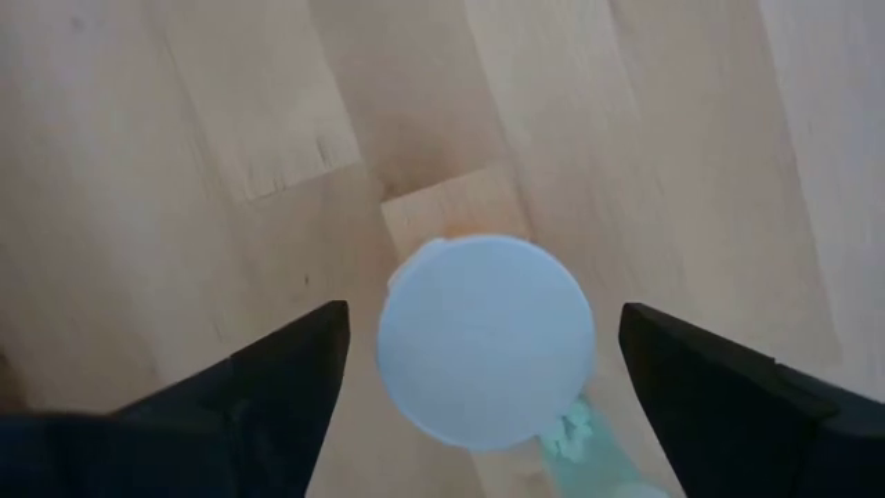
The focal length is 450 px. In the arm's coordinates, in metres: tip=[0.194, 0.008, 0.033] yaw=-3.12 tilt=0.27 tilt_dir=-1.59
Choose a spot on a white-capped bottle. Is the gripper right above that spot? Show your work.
White-capped bottle: at (487, 356)
Going straight down, the gripper lands at: (487, 325)
Gap right in the picture ≈ -0.002 m
Gap up in the picture ≈ -0.001 m
Picture right, in the arm's axes = (cos(yaw), sin(yaw)) = (cos(-3.12), sin(-3.12)) = (-1.000, -0.022)
Picture up, in the arm's axes = (-sin(yaw), cos(yaw)) = (0.022, -1.000)
Move = gap right × picture right + gap up × picture up = -0.002 × (-1.000, -0.022) + (-0.001) × (0.022, -1.000) = (0.002, 0.001) m
Target = tip + move = (0.194, 0.008) + (0.002, 0.001) = (0.196, 0.009) m
Distance to move = √(0.002² + 0.001²) = 0.002 m
Lined up (within 0.02 m)? 0.002 < 0.02, so yes
